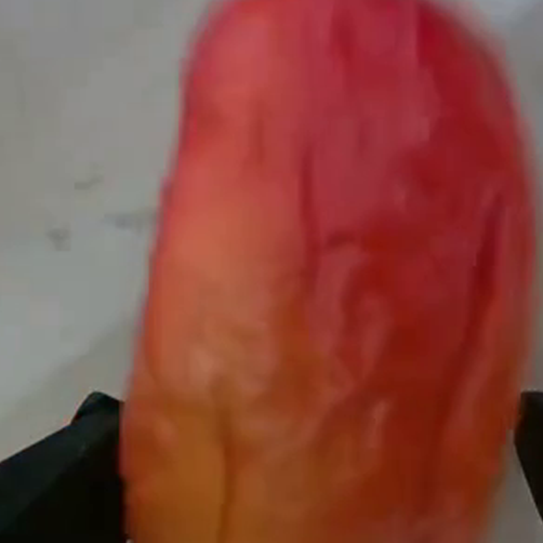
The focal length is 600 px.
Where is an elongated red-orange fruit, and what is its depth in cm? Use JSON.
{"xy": [318, 421], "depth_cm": 7.0}
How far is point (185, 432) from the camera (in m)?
0.074
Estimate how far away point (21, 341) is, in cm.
13.6
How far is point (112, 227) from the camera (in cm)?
13.1
